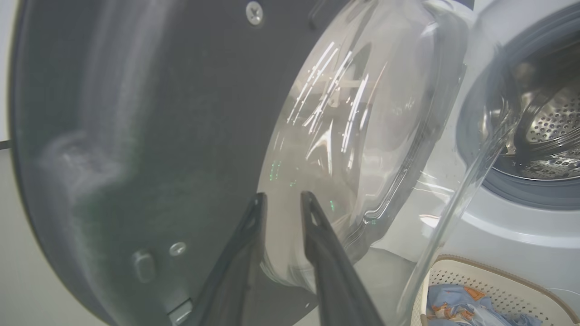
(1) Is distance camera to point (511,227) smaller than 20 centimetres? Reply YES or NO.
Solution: NO
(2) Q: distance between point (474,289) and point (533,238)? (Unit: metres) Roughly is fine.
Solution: 0.16 metres
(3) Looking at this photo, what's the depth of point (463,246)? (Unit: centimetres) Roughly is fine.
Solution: 48 centimetres
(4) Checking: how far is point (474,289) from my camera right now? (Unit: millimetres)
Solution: 469 millimetres
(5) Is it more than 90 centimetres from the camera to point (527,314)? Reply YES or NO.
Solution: NO
